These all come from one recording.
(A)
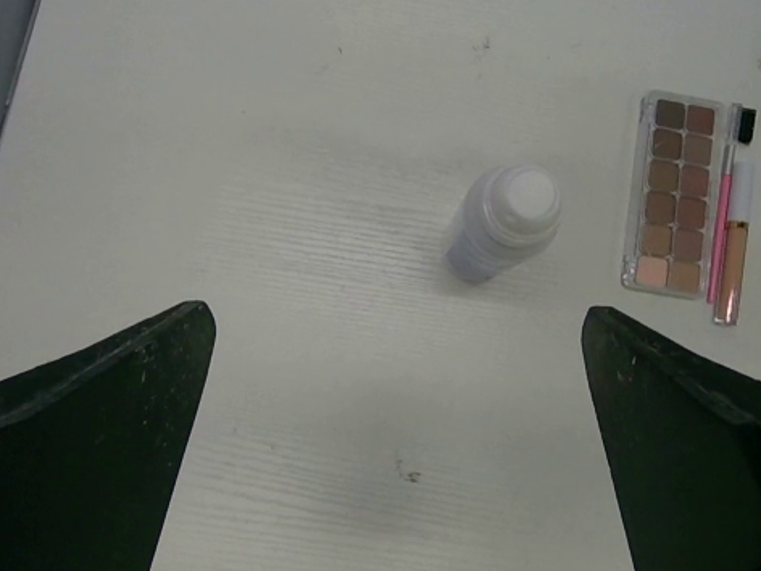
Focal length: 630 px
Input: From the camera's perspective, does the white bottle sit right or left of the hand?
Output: Right.
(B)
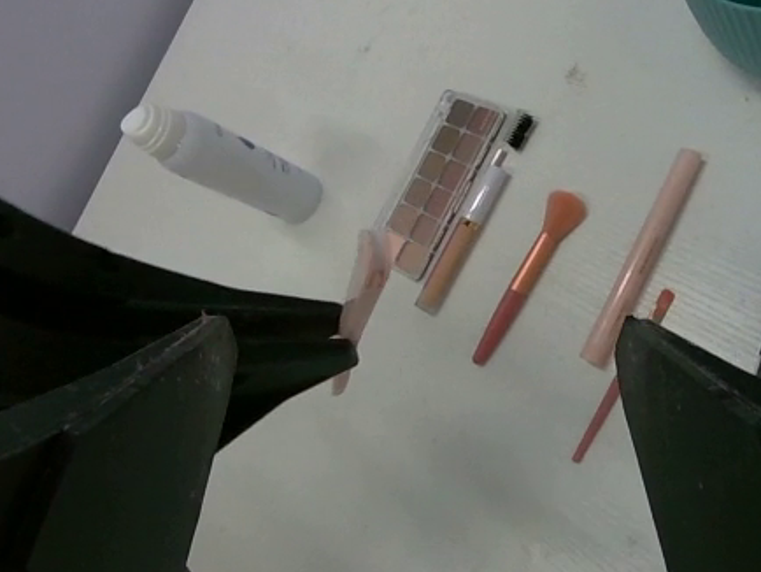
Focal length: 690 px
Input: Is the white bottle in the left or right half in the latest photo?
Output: Left.
